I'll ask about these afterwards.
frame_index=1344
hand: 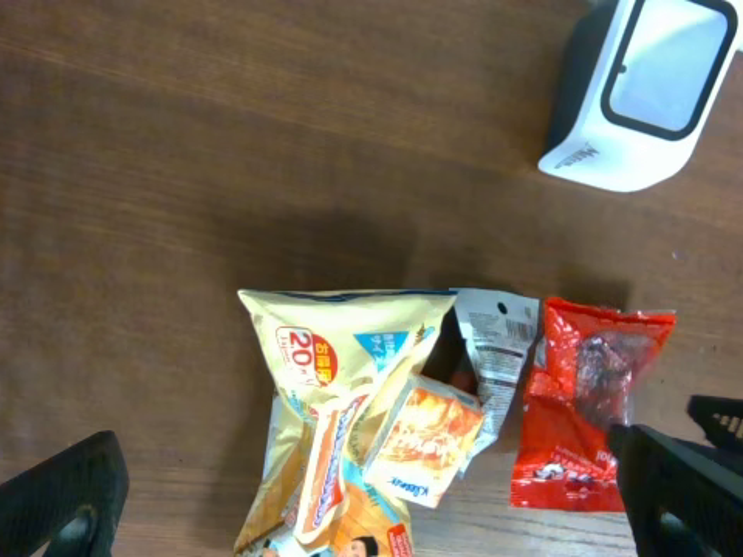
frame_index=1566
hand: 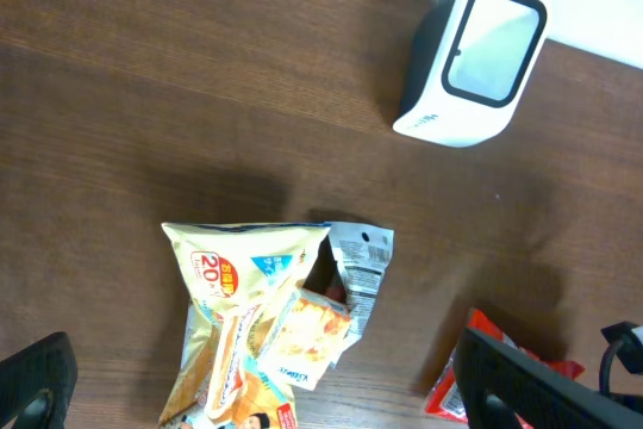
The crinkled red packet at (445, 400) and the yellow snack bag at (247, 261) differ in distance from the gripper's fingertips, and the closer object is the yellow snack bag.
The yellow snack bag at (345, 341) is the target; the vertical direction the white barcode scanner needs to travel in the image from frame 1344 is down.
